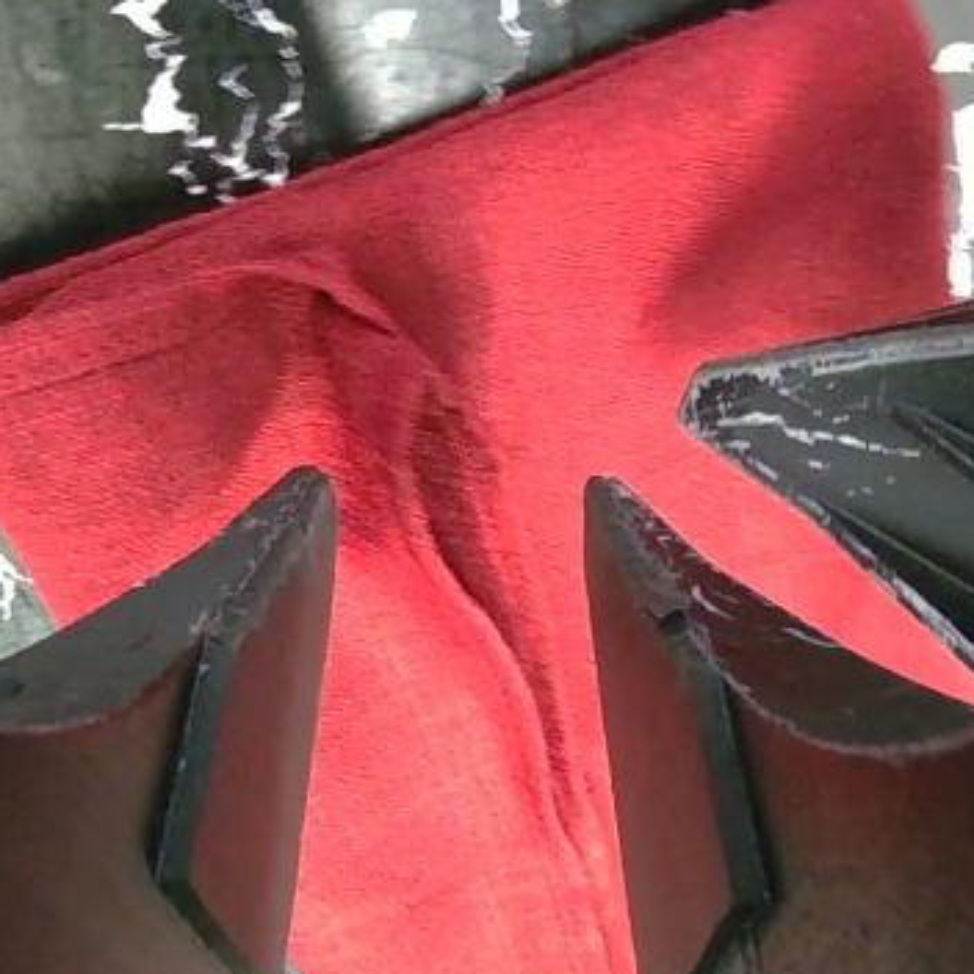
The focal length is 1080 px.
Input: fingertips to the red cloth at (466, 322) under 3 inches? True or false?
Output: true
